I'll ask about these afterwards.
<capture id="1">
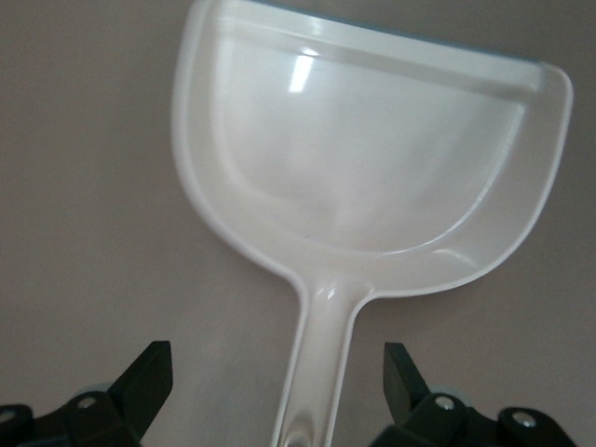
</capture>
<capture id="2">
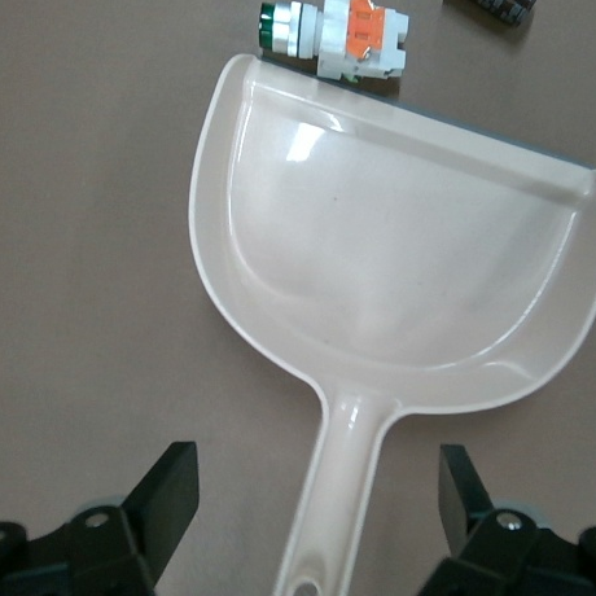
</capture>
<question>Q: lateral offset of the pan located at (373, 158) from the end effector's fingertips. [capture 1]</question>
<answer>right by 6.0 centimetres</answer>
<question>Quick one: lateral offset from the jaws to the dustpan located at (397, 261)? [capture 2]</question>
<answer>right by 3.9 centimetres</answer>
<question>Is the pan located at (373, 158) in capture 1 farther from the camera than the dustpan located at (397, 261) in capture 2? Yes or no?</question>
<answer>no</answer>
